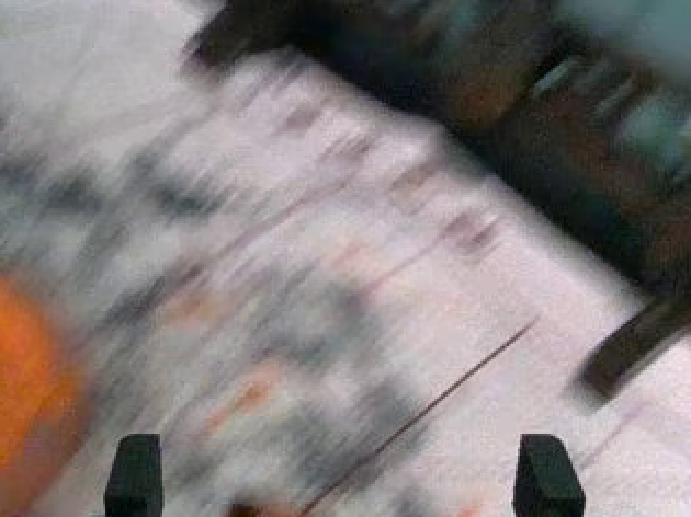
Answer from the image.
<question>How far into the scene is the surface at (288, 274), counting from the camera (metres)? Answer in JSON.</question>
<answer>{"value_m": 0.341}</answer>
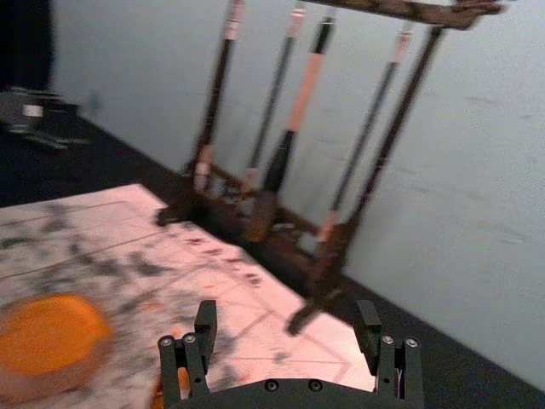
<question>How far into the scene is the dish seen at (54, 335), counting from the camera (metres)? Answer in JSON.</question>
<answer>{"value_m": 0.276}</answer>
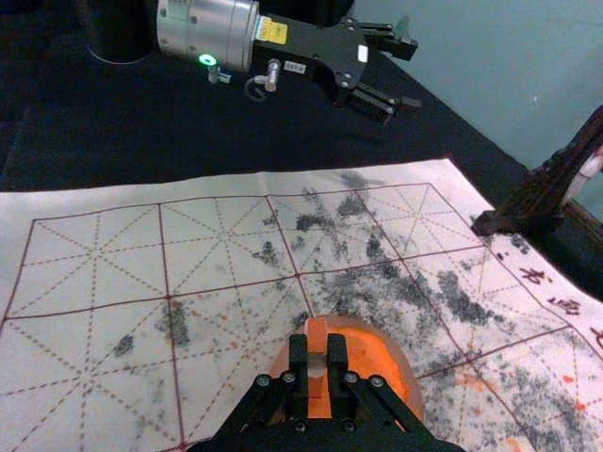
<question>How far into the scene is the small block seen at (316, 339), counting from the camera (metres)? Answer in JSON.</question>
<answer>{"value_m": 0.153}</answer>
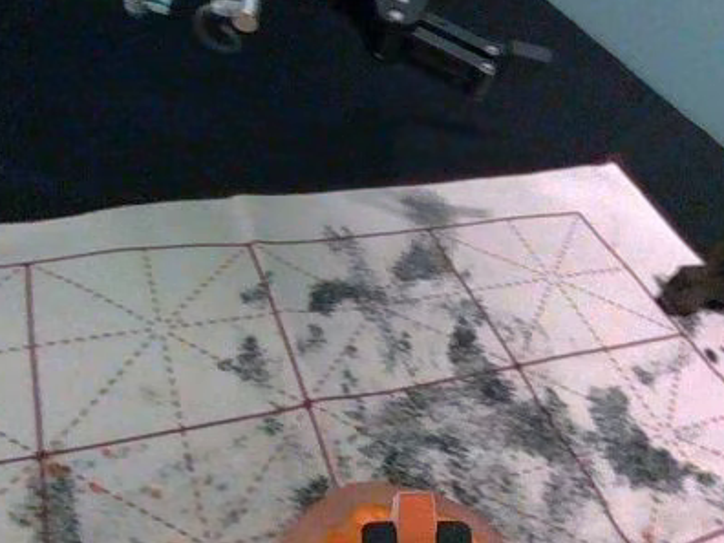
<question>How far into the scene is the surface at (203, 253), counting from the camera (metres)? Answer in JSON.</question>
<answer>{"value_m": 0.345}</answer>
